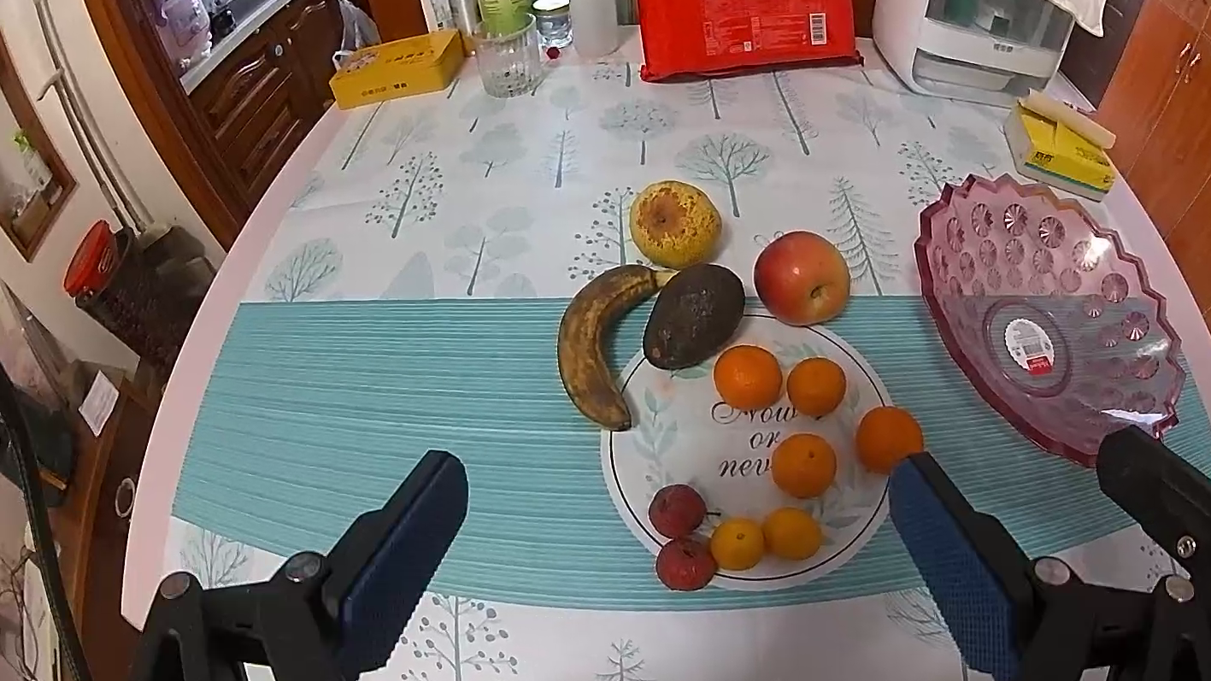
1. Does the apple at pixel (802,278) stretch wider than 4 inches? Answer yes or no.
no
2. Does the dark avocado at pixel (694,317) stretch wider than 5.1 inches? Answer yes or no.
no
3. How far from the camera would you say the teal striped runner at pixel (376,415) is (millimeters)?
345 millimeters
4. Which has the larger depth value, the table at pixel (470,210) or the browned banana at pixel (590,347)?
the table
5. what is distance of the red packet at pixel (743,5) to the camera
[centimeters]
53.6 centimeters
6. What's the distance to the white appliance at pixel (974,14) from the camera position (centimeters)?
49.2 centimeters
